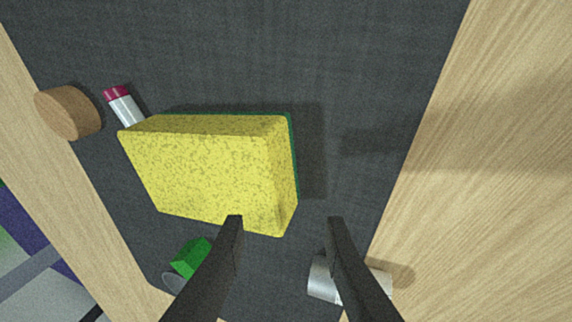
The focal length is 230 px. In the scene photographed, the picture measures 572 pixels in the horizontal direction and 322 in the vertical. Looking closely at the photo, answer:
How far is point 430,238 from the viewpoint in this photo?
0.512ft

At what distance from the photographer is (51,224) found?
0.46 metres

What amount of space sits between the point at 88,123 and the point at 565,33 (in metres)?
0.31

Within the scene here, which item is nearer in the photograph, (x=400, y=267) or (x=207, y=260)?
(x=207, y=260)

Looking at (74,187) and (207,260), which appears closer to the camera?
(207,260)

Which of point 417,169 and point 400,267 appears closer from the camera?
point 417,169

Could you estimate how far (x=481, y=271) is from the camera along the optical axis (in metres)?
0.15

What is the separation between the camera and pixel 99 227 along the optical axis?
0.37 metres

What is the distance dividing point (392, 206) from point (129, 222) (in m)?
0.34

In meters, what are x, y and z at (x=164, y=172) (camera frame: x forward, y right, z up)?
(0.154, -0.083, -0.008)

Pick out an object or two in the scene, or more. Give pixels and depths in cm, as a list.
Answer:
- marker (123,105): 17.5 cm
- sponge (218,165): 13.2 cm
- cylinder (67,112): 19.1 cm
- block (190,257): 24.6 cm

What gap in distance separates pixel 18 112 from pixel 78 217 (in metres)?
0.20

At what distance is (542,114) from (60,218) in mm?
634

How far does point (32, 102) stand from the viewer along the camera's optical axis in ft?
0.80

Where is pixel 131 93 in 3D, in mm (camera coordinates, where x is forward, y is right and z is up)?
(183, -125, 55)

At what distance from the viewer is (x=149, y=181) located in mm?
166

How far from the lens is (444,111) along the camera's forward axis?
11.4 cm

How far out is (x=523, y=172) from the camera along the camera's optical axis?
0.12 m
